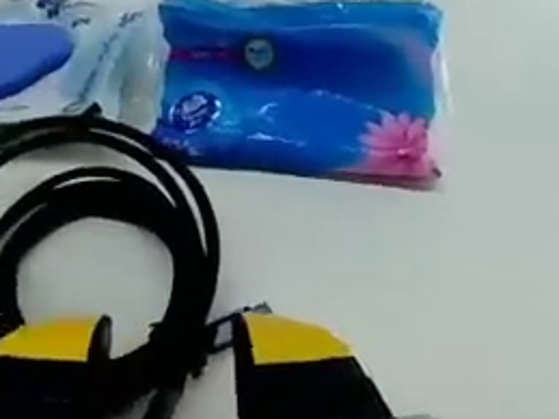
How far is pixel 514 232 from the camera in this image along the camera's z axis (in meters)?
0.19

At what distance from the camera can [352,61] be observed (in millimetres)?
200

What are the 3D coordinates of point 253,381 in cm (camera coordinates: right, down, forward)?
(-0.4, 3.4, 8.7)

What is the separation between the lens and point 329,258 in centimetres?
18.5

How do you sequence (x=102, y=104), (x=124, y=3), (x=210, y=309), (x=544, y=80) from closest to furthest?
(x=210, y=309), (x=102, y=104), (x=544, y=80), (x=124, y=3)

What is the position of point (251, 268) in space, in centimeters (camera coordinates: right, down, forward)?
(-1.0, 2.4, 18.1)

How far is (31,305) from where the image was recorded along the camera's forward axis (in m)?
0.16

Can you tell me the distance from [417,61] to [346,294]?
10.6 centimetres

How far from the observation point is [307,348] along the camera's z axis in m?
0.10

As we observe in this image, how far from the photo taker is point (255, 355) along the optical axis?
3.74 inches

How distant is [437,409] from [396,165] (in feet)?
0.34

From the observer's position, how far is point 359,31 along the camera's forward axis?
0.633 feet

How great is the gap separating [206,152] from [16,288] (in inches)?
4.02

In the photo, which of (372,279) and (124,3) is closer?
(372,279)

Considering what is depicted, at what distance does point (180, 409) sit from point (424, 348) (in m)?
0.09

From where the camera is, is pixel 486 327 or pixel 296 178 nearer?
pixel 486 327

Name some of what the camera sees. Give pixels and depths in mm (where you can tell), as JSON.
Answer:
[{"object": "coiled black cable", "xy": [188, 225]}, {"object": "blue tissue pack", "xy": [307, 83], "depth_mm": 207}]

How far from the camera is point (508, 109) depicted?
0.23m
